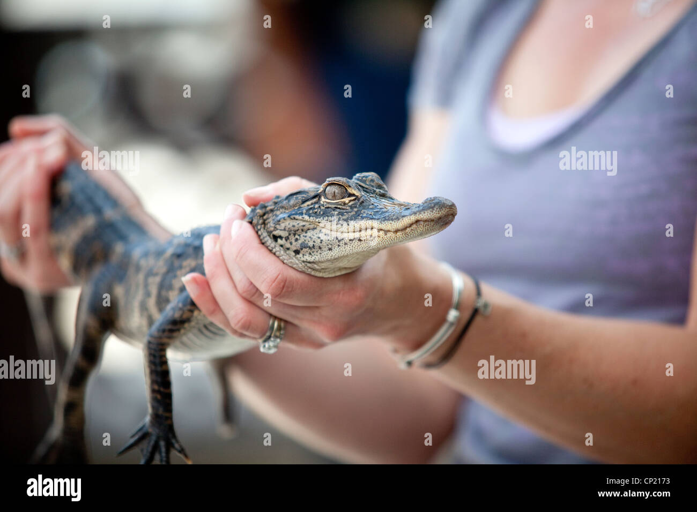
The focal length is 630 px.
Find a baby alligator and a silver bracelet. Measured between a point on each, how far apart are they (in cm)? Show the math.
Baby alligator: pixel (160, 291), depth ~ 37.1 cm
Silver bracelet: pixel (445, 327), depth ~ 34.6 cm
Gap in the image plane ~ 16.4 cm
Depth gap = 37.1 - 34.6 = 2.5 cm
Straight-line distance = sqrt(gap in the image plane**2 + depth gap**2) = sqrt(16.4**2 + 2.5**2) = 16.6 cm
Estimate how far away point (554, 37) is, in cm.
48.5
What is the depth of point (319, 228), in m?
0.298
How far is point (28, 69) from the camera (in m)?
0.502
